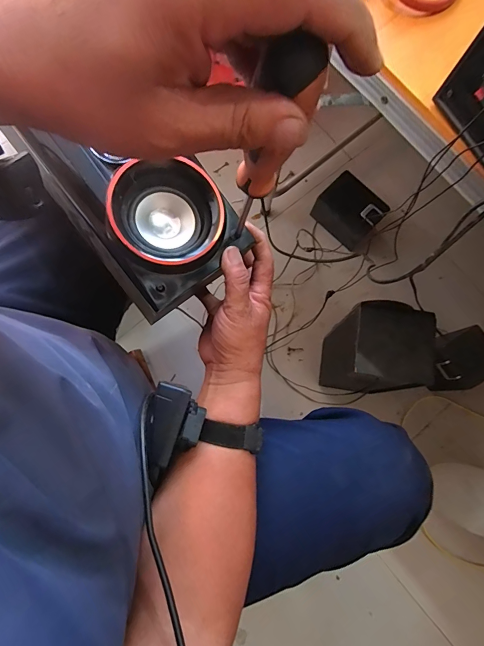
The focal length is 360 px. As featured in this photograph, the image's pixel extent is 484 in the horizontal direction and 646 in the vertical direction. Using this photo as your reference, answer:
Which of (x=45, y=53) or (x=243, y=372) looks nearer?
(x=45, y=53)

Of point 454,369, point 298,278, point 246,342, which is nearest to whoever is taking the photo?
point 246,342

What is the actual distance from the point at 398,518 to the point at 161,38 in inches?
15.82

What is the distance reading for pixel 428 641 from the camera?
726 mm

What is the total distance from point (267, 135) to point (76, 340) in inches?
9.95

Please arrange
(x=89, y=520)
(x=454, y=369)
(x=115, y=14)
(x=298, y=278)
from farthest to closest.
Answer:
(x=298, y=278) > (x=454, y=369) > (x=89, y=520) > (x=115, y=14)

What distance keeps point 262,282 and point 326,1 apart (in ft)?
0.825

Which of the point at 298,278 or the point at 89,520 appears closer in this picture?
the point at 89,520

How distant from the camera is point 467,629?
2.993 feet

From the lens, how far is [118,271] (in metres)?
0.381

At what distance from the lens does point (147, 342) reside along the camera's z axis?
2.756ft

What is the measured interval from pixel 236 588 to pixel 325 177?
89.3 centimetres

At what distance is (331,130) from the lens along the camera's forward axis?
88.9 cm

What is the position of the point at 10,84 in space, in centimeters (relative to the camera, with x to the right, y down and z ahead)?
(-9.0, -9.3, 13.9)

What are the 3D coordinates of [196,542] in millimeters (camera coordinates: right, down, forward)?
(-36, 175, 285)

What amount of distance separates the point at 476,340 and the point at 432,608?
836mm

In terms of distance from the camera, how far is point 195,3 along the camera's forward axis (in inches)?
4.51

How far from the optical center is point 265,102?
0.482 feet

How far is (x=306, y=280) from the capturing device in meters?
0.855

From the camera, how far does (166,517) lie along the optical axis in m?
0.301

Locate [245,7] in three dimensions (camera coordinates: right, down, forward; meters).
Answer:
(0.001, -0.104, 0.119)

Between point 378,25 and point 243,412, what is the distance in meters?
0.407

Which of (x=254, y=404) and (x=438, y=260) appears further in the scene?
(x=438, y=260)
